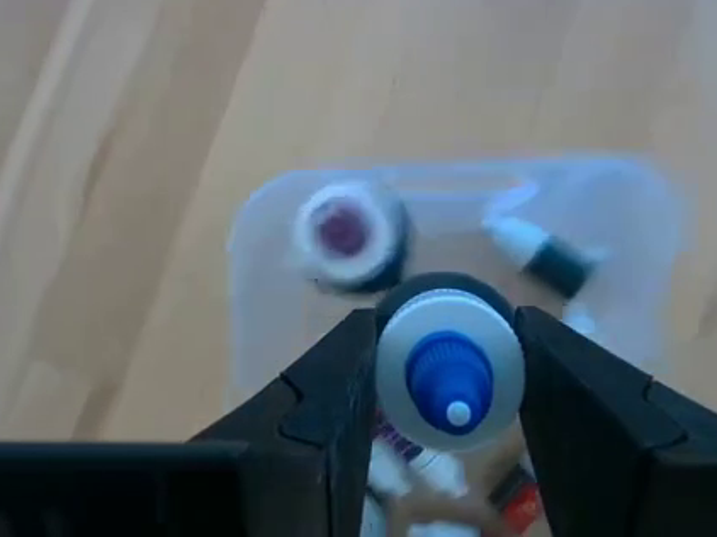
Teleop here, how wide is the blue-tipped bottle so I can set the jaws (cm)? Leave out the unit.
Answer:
1.4
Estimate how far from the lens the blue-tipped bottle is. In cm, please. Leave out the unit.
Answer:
8.5
